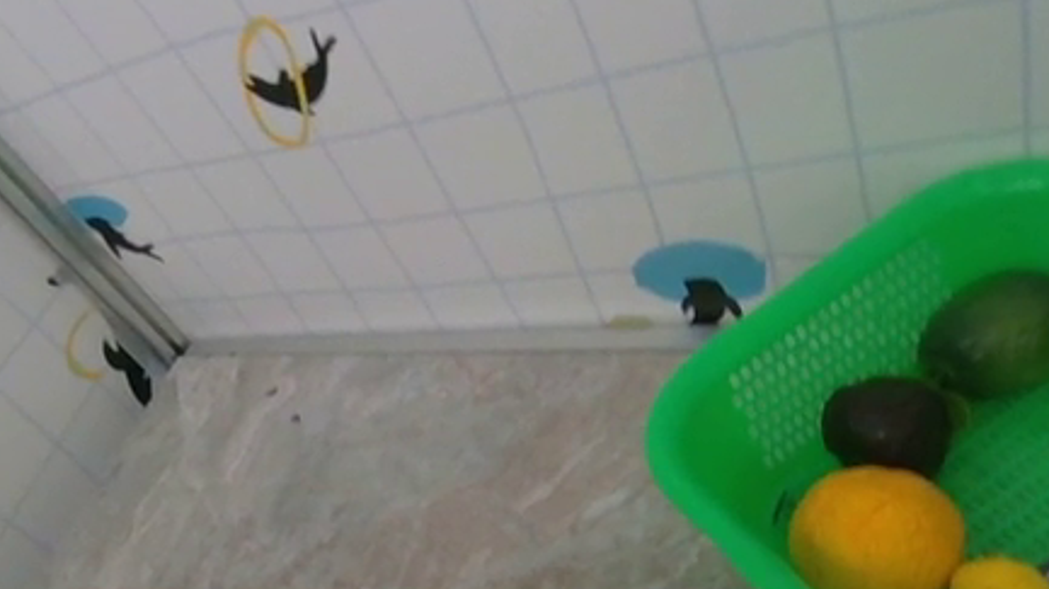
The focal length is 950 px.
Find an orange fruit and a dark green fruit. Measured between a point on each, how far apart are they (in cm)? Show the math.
Orange fruit: at (875, 536), depth ~ 42.6 cm
Dark green fruit: at (1011, 330), depth ~ 47.0 cm
Difference across the image ~ 13.3 cm
Depth difference = 47.0 - 42.6 = 4.4 cm
Total distance = sqrt(difference across the image**2 + depth difference**2) = sqrt(13.3**2 + 4.4**2) = 14.0 cm
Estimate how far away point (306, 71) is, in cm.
63.3
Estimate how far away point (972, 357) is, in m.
0.478
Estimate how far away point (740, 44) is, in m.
0.497
